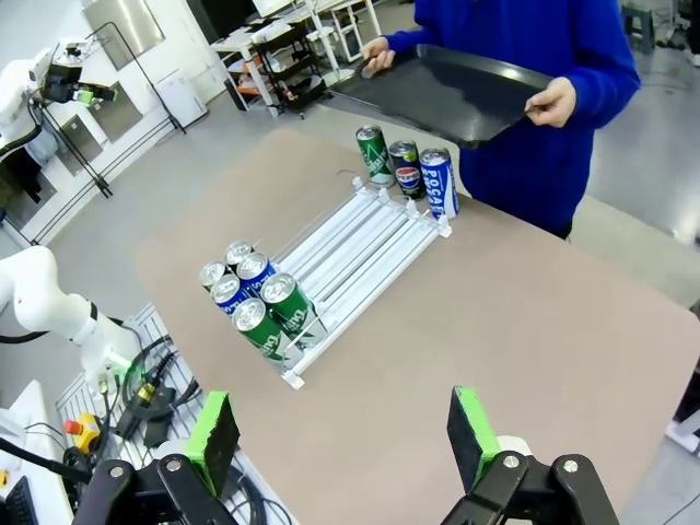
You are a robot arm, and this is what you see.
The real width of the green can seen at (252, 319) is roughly 4 centimetres.
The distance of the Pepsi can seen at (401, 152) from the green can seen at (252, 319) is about 39 centimetres.
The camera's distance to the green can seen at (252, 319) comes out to 52 centimetres.
